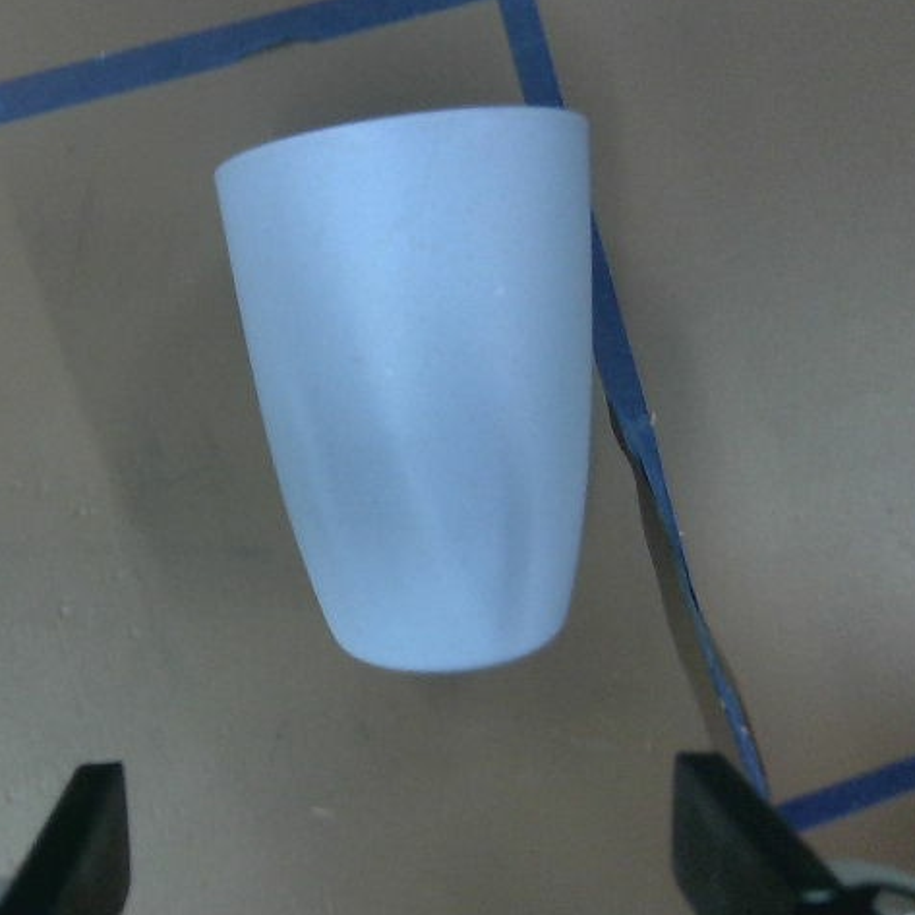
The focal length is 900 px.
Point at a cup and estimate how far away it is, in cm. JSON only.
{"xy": [411, 376], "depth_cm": 17.5}
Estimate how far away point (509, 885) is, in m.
0.24
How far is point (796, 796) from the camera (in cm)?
25.0
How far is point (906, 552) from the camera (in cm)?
25.1
